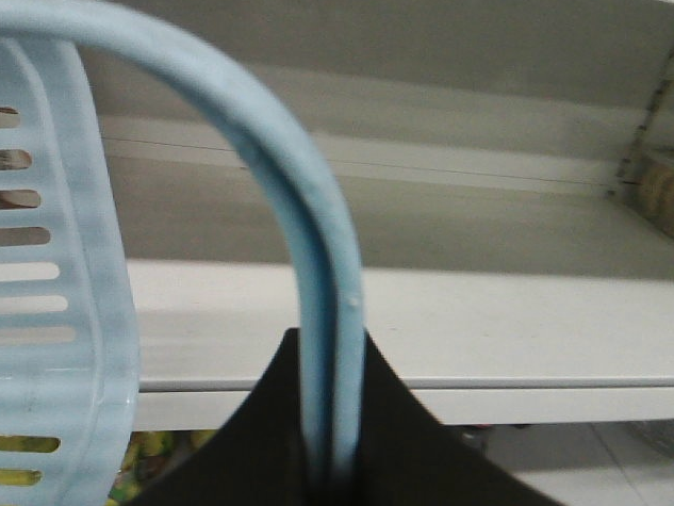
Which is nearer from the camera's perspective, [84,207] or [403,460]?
[403,460]

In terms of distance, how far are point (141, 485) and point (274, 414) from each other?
51.2 cm

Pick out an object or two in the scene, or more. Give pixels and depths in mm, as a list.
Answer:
- light blue slotted plastic basket (53, 274): 224 mm

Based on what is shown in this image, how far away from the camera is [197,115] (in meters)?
0.589

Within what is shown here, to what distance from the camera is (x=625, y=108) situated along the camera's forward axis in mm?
672

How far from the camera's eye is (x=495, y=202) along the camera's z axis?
25.54 inches

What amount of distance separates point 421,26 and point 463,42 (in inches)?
2.16

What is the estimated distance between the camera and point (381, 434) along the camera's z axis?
7.3 centimetres

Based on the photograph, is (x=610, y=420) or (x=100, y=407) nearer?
(x=100, y=407)

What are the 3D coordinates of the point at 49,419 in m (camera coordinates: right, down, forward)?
(-0.125, 0.072, 0.231)

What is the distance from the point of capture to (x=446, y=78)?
0.620 m

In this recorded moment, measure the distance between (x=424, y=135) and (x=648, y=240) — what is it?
0.303 m

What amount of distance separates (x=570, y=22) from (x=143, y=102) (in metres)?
0.487

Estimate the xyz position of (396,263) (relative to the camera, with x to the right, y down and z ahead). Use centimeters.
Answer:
(5.7, 1.0, 49.9)

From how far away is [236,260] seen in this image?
0.456m

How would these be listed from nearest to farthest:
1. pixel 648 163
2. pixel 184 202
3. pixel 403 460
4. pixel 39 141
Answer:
pixel 403 460, pixel 39 141, pixel 184 202, pixel 648 163

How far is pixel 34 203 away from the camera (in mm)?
205

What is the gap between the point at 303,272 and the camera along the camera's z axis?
85mm
